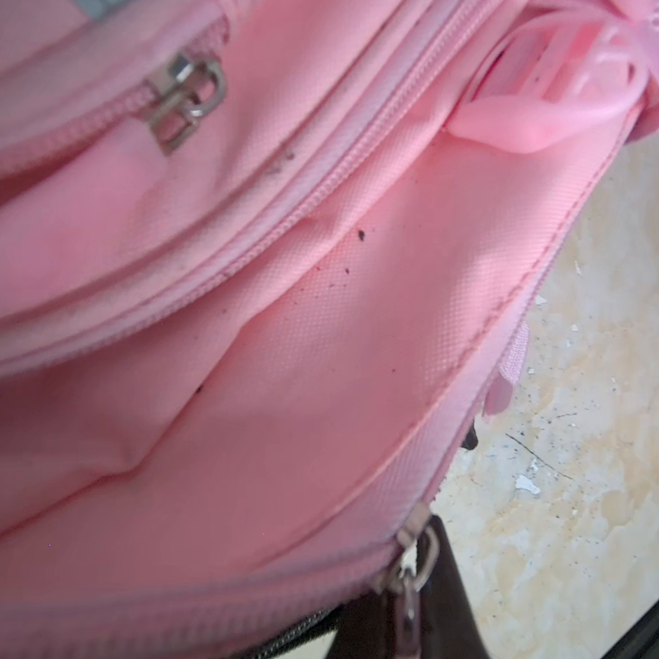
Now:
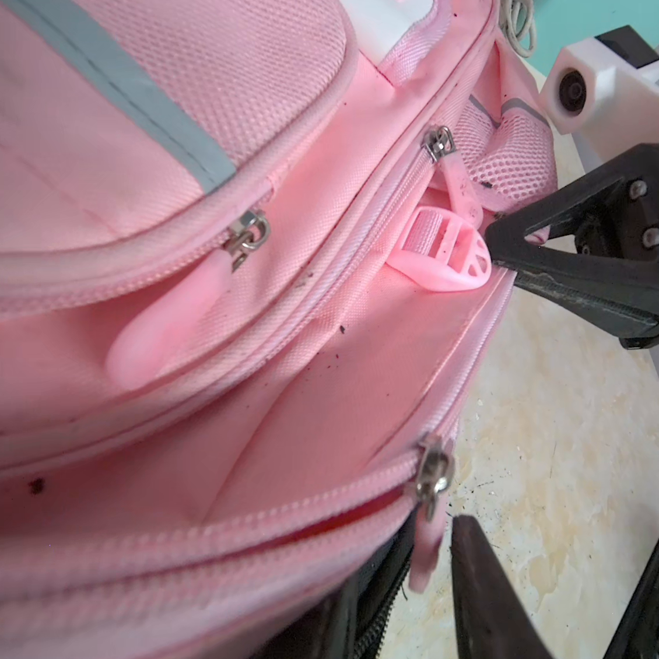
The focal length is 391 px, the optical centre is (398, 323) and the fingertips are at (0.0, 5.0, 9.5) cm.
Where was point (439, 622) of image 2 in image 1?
[495, 539]
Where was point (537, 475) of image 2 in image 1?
[632, 410]
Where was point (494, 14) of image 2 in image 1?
out of view
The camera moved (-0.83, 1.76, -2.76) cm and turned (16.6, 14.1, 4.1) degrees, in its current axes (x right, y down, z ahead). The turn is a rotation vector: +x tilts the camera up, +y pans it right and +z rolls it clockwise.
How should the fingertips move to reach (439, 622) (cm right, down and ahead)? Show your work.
Match in image 1: (495, 539)
Lens distortion: small
Without the rotation = (495, 539) rotated by (-16.6, -14.1, -4.1) degrees = (430, 701)
Parallax in y = 701 - 622 = 79 px
Pixels from centre = 701 - 323 = 378 px
Depth = (focal length × move down - pixels from centre × move ahead) / parallax = (391 × 1.76 - 378 × (-2.76)) / 79 = (688.16 - (-1043.28)) / 79 = 1731.44 / 79 = 21.9 cm
Right of the camera ≈ 2.3 cm
Down from the camera ≈ 15.7 cm
From the fingertips = (right, down, depth) - fingertips = (2.3, 15.7, 21.9) - (0.0, 5.0, 9.5) = (2.3, 10.7, 12.4) cm
Is that point where the fingertips would close? no
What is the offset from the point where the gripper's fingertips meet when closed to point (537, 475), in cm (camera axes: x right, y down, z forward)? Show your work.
Match in image 1: (632, 410)
Lens distortion: small, but non-square pixels can throw off triangulation
Depth by eye ≈ 31.8 cm
Right of the camera ≈ 11.4 cm
Down from the camera ≈ 11.6 cm
From the fingertips = (right, down, depth) - fingertips = (11.4, 11.6, 31.8) - (0.0, 5.0, 9.5) = (11.4, 6.6, 22.3) cm
Is that point where the fingertips would close? no
